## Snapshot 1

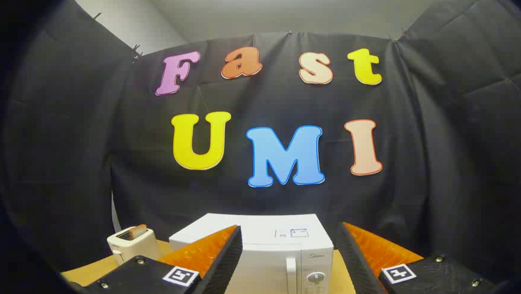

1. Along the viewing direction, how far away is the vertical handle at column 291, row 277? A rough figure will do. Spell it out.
thirty-four centimetres
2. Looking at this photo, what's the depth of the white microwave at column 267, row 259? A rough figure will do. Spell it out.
thirty-six centimetres
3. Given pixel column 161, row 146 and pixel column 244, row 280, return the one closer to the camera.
pixel column 244, row 280
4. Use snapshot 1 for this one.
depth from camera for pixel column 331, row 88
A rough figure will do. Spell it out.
ninety-two centimetres
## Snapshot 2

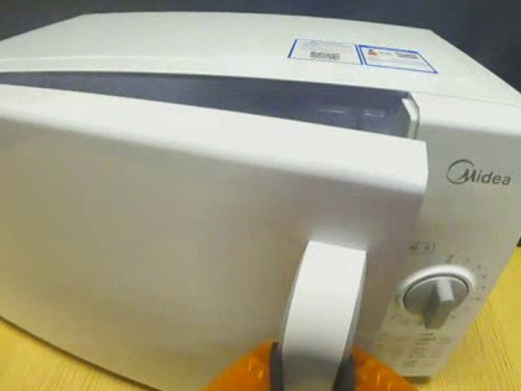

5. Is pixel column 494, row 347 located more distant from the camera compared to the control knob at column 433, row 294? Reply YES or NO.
YES
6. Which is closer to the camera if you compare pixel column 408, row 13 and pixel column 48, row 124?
pixel column 48, row 124
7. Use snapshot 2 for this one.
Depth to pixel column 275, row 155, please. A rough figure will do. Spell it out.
eleven centimetres
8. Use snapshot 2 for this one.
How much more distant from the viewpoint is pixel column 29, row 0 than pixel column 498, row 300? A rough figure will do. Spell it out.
twenty-two centimetres
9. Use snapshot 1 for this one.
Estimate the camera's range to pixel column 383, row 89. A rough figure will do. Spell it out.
eighty-seven centimetres
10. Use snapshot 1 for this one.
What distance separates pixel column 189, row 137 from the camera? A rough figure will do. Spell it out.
ninety-six centimetres
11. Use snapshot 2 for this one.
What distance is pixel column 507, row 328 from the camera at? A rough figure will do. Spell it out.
thirty-four centimetres
